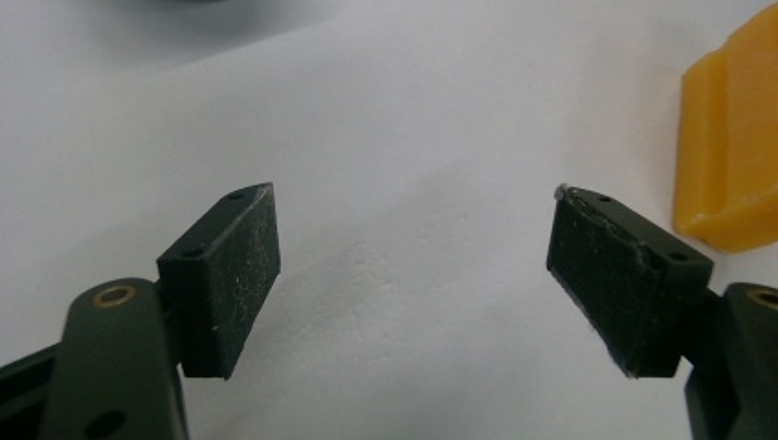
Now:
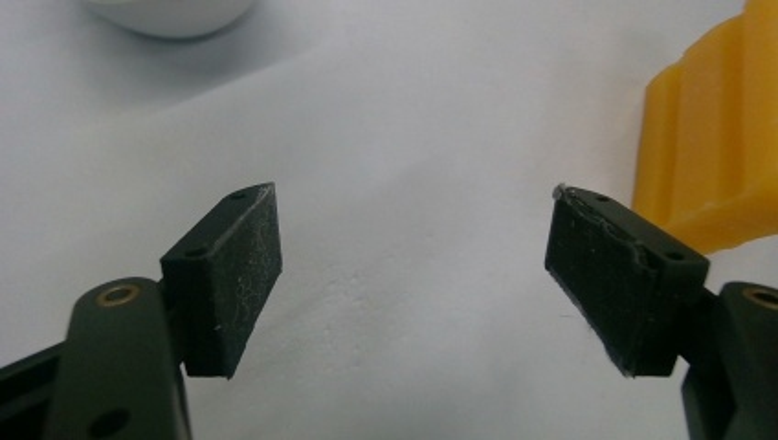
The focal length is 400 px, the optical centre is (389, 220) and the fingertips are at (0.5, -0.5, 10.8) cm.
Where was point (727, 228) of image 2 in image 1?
out of view
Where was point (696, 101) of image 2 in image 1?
[753, 83]
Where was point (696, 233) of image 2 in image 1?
[754, 222]
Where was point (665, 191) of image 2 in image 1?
[716, 178]
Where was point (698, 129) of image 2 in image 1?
[759, 110]
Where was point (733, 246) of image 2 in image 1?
out of view
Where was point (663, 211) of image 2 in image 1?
[715, 199]
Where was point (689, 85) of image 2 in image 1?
[737, 70]
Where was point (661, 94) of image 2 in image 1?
[702, 81]
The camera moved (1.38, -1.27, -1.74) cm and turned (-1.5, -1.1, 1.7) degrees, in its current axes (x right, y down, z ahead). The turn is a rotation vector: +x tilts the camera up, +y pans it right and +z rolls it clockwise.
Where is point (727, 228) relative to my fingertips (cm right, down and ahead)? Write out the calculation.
Same point in image 1: out of view, so can't triangulate
Depth ≈ 15.3 cm
Right of the camera ≈ 13.1 cm
Down from the camera ≈ 0.3 cm
From the fingertips = (right, down, depth) − fingertips = (13.1, 0.3, 15.3) − (0.5, -0.5, 10.8) = (12.6, 0.8, 4.5) cm
Between the fingers? no
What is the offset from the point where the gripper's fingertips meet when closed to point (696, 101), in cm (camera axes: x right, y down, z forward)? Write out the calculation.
Same point in image 1: (753, 83)
Lens distortion: small
Corrected for the turn = (753, 83) rotated by (1.5, 1.1, -1.7) degrees = (766, 57)
Shift in x = 766 − 696 = 70 px
Pixels from centre = 766 − 389 = 377 px
Depth = (focal length × move right − pixels from centre × move ahead) ÷ shift = (400 × 1.38 − 377 × (-1.74)) ÷ 70 = (552 − (-655.98)) ÷ 70 = 1207.98 ÷ 70 = 17.3 cm
Right of the camera ≈ 13.5 cm
Down from the camera ≈ -5.2 cm
From the fingertips = (right, down, depth) − fingertips = (13.5, -5.2, 17.3) − (0.5, -0.5, 10.8) = (13.0, -4.7, 6.5) cm
Between the fingers? no
